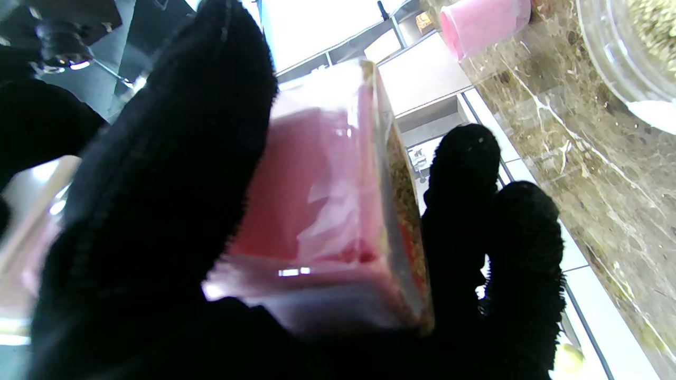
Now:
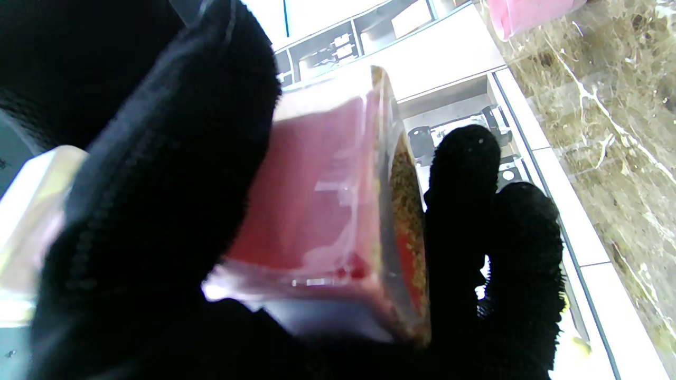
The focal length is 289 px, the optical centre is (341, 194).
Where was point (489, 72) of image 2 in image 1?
[458, 92]
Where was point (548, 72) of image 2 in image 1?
[508, 88]
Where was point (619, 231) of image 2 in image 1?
[590, 233]
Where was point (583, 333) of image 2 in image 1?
[574, 339]
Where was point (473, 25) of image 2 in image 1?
[439, 51]
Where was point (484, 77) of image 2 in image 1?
[453, 97]
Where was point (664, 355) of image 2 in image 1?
[650, 353]
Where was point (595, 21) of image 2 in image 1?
[538, 39]
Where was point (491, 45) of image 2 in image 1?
[457, 68]
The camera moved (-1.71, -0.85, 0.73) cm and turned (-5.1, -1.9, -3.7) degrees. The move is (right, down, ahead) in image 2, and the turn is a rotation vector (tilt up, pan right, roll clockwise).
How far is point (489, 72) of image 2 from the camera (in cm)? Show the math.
In image 1: (458, 92)
Lens distortion: small
Corrected for the turn = (458, 92) rotated by (5.1, 1.9, 3.7) degrees = (481, 69)
Shift in x = 481 − 489 = -8 px, too small to triangulate
Depth ≈ 74.0 cm
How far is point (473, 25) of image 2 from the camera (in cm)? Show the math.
In image 1: (439, 51)
Lens distortion: small
Corrected for the turn = (439, 51) rotated by (5.1, 1.9, 3.7) degrees = (466, 23)
Shift in x = 466 − 473 = -7 px, too small to triangulate
Depth ≈ 80.3 cm
